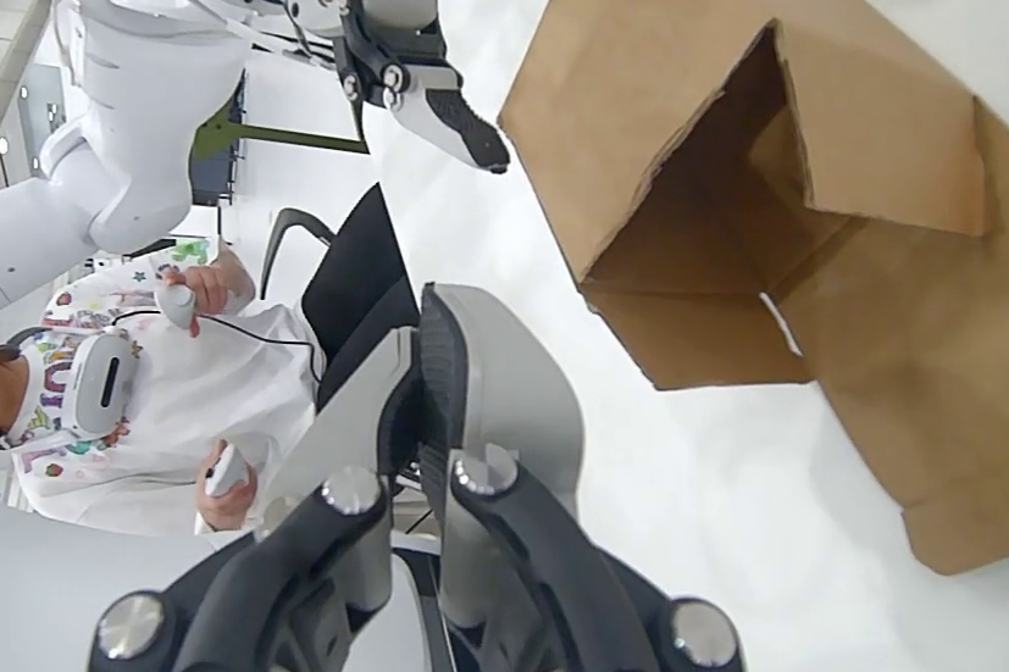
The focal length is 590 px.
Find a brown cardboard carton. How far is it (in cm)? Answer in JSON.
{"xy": [721, 128], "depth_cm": 20.4}
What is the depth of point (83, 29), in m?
0.315
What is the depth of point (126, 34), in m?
0.321
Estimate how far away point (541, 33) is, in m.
0.187
